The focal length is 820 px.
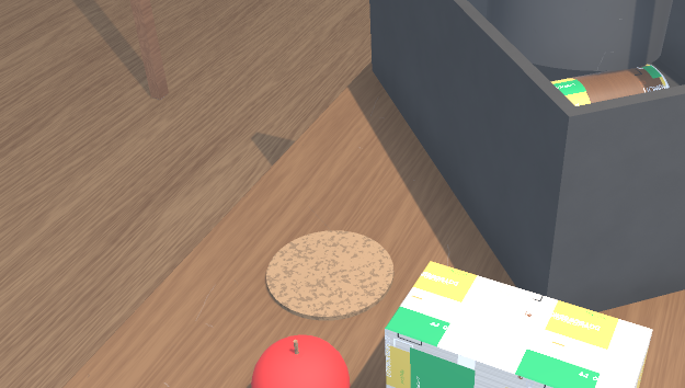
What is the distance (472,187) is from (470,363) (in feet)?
0.752

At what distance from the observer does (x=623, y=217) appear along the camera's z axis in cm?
52.5

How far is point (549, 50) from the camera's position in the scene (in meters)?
0.705

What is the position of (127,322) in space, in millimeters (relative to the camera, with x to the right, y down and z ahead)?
(-154, 92, 592)

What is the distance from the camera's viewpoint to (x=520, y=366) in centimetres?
43.1

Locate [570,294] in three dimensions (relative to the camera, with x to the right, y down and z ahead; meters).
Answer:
(0.155, 0.068, 0.554)

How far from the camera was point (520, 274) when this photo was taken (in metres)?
0.587

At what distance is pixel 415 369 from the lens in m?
0.467

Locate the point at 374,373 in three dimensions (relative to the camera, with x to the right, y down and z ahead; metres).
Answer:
(0.021, 0.118, 0.541)

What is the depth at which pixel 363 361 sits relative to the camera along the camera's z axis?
550 millimetres

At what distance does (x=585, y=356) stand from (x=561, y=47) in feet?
1.132

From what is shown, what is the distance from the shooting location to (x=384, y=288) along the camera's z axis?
599 millimetres

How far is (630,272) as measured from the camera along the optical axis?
0.559 m

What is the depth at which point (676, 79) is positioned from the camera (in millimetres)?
823
